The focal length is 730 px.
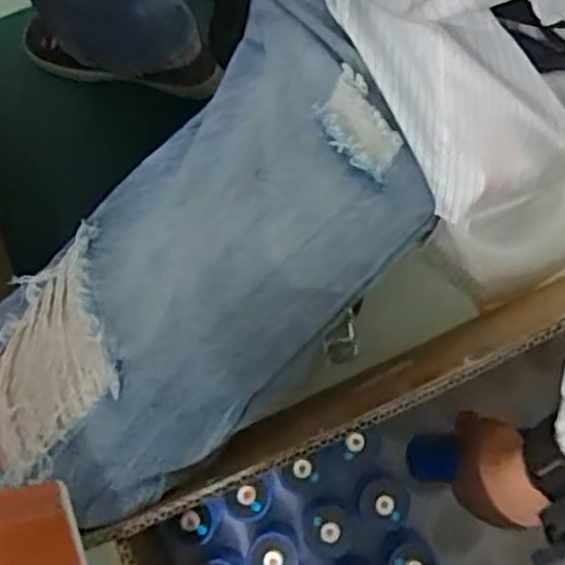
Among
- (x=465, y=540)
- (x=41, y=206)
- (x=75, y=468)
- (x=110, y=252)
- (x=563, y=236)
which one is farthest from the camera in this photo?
(x=41, y=206)

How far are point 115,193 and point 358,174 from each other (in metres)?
0.167

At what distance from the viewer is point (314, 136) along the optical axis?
433 mm

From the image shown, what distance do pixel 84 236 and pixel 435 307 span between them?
0.594 metres

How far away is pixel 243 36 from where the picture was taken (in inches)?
20.89

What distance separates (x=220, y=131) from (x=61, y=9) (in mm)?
407

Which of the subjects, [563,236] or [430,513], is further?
[430,513]

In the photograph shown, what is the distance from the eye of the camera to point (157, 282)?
41.4 centimetres

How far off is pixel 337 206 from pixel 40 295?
0.623 feet

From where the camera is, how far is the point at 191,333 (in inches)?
15.97

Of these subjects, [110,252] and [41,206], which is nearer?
[110,252]

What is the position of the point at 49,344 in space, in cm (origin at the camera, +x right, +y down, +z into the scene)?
(-13.0, 3.3, 41.4)

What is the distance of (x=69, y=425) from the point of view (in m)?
0.398

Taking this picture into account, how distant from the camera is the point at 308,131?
1.424ft

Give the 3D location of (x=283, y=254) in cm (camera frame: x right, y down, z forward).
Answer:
(0.1, -1.6, 40.9)

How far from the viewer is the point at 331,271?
1.386 feet

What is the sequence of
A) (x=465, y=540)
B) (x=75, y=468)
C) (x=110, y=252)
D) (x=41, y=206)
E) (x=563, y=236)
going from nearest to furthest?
(x=75, y=468), (x=110, y=252), (x=563, y=236), (x=465, y=540), (x=41, y=206)

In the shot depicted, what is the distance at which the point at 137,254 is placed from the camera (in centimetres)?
43.3

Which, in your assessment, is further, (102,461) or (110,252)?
(110,252)

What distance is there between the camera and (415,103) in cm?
41.7

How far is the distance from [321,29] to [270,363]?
0.700ft

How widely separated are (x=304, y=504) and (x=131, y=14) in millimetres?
529

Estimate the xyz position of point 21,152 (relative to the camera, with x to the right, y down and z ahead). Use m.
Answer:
(-0.349, -0.175, 0.971)
